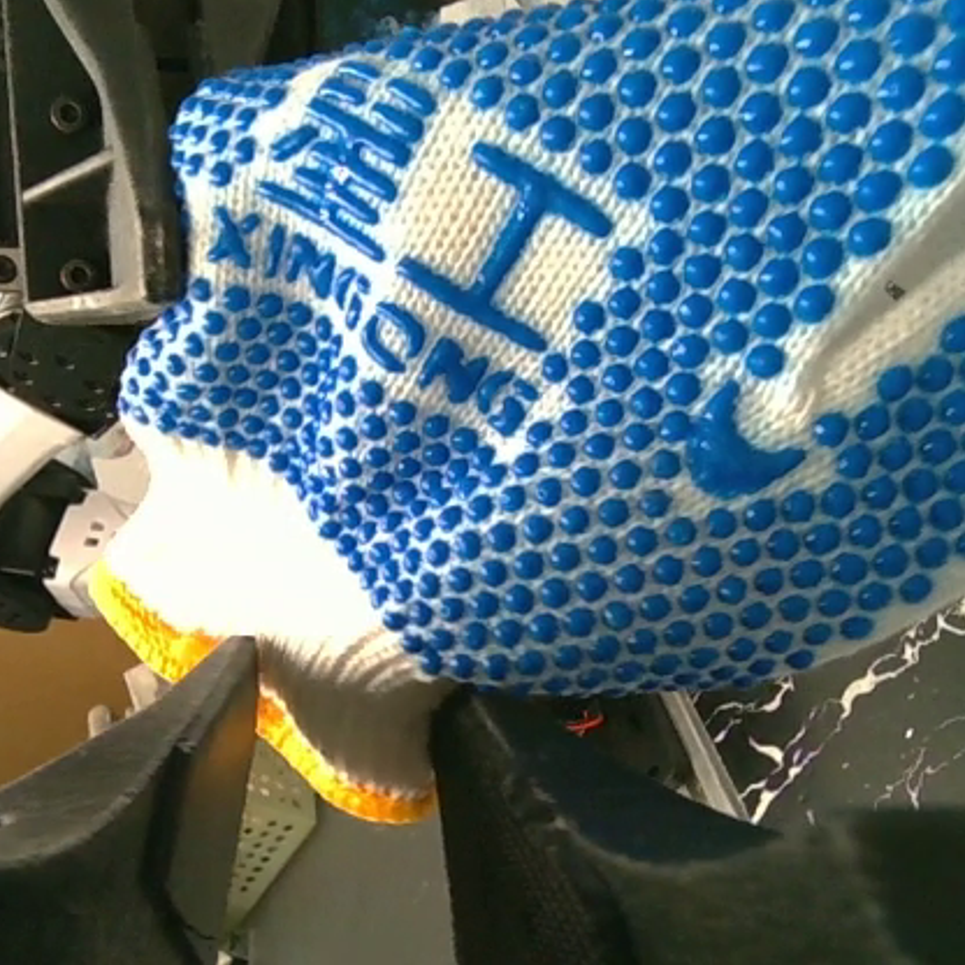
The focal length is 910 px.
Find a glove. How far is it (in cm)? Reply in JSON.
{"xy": [622, 344], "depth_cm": 9.2}
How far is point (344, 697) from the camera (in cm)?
12.3
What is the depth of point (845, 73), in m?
0.079
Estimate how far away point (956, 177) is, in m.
0.076
